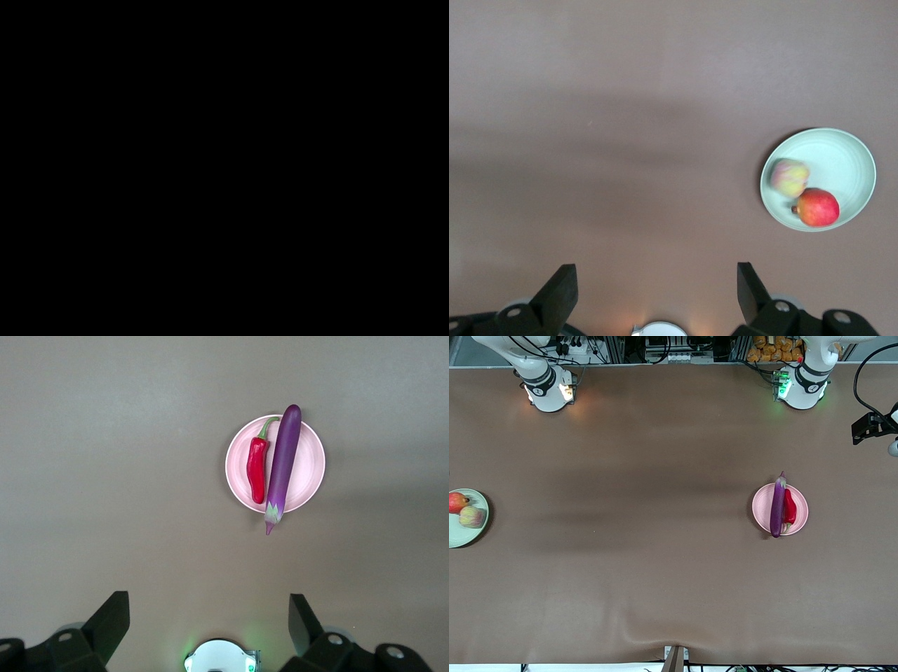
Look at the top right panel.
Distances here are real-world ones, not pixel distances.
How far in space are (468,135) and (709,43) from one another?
0.599 metres

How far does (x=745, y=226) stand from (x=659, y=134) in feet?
0.955

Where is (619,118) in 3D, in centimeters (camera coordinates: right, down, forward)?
(-12.1, -11.0, 59.3)

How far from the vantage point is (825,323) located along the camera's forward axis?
0.313 feet

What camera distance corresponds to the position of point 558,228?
696 millimetres

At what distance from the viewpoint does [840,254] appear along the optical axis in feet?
2.057

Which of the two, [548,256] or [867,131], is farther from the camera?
[548,256]

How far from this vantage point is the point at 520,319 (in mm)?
99

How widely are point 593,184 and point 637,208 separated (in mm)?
120

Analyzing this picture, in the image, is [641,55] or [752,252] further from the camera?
[752,252]

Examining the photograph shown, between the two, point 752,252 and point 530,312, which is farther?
point 752,252

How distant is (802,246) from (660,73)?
508mm

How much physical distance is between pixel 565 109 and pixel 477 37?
0.761 feet

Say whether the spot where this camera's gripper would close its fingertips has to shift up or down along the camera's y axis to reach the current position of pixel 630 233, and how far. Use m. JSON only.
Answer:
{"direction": "down", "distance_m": 0.101}

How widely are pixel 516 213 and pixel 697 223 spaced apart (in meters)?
0.466

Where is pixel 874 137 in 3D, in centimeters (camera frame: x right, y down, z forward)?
(40.2, -6.3, 54.3)

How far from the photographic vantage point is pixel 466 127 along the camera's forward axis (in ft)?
2.099

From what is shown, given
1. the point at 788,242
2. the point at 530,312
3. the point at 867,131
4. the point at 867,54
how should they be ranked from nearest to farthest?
the point at 530,312, the point at 867,54, the point at 867,131, the point at 788,242

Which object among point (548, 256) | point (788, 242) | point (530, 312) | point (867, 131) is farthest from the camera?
point (548, 256)

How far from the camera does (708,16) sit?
0.514 meters

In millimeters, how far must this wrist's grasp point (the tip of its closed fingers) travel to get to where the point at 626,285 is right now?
628

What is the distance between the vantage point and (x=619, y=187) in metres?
0.642

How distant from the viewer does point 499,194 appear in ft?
2.251

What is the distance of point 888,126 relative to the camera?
53.4 centimetres

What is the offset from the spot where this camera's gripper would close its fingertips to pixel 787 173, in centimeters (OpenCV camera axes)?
(23.1, -5.2, 36.6)

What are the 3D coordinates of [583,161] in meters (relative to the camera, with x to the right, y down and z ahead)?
(-0.214, -0.018, 0.632)

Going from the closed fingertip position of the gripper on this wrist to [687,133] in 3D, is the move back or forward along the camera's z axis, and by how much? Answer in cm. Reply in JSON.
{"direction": "forward", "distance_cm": 42.2}
